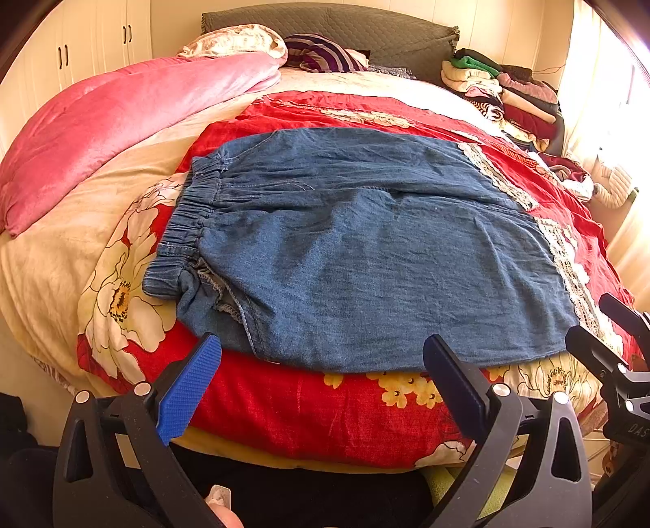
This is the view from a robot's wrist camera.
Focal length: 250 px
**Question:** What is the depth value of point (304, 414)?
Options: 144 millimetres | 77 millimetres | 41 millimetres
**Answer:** 144 millimetres

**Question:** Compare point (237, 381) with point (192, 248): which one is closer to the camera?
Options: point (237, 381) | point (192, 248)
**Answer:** point (237, 381)

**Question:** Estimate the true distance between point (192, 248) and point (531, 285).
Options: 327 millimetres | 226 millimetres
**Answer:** 327 millimetres

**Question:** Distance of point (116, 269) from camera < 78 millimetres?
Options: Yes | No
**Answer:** No

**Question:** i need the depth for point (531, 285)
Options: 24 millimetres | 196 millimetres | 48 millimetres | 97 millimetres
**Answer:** 196 millimetres

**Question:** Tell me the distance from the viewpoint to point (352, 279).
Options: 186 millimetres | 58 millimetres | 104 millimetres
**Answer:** 186 millimetres

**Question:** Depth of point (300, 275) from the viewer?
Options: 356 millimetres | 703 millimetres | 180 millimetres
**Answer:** 180 millimetres

